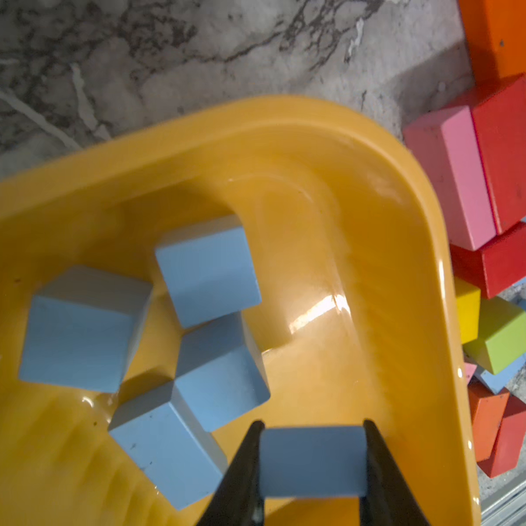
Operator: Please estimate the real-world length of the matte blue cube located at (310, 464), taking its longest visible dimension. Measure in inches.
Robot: 1.0 inches.
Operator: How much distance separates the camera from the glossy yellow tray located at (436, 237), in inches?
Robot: 3.3 inches.
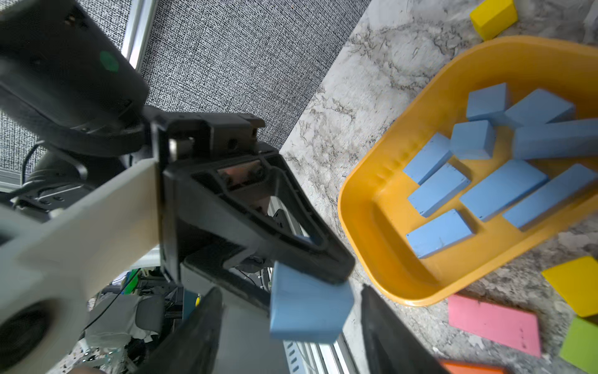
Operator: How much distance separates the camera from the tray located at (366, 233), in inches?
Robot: 11.4 inches.
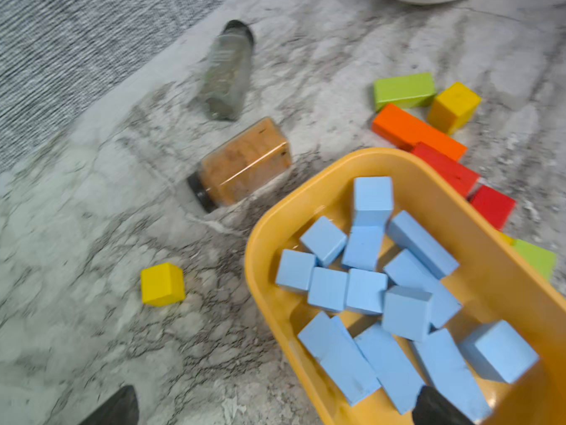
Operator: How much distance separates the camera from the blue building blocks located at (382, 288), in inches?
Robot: 8.9 inches.
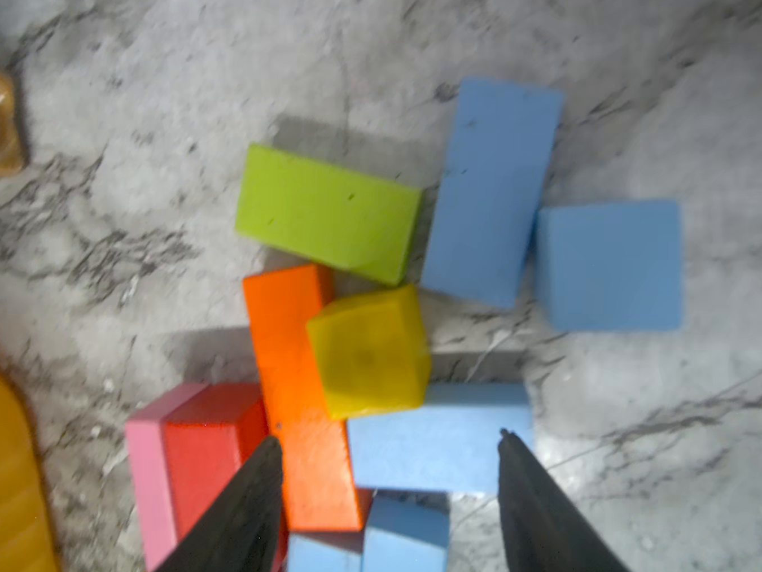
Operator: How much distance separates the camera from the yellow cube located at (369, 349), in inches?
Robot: 4.3 inches.
